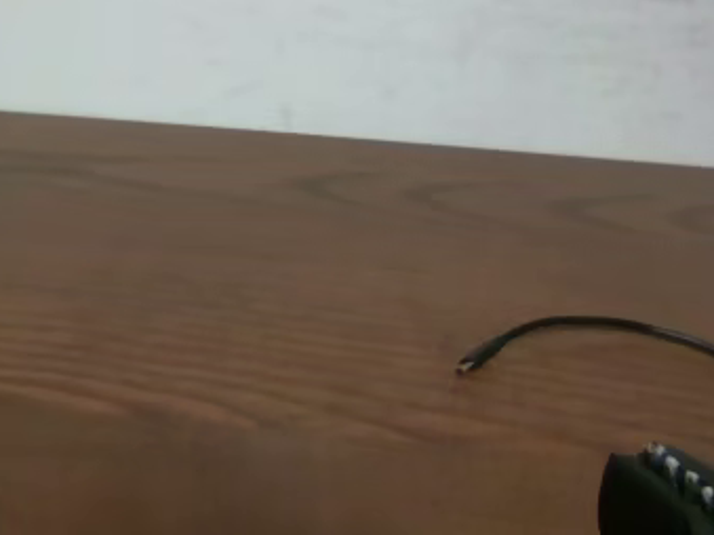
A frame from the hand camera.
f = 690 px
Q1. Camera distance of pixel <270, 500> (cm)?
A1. approx. 29 centimetres

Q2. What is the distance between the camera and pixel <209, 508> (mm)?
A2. approx. 280 millimetres

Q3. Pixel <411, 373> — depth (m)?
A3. approx. 0.36 metres

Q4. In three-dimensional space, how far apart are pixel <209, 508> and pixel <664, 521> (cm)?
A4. approx. 23 centimetres

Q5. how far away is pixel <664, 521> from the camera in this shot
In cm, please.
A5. approx. 8 centimetres

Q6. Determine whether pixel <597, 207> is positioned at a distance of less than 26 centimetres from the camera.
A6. no

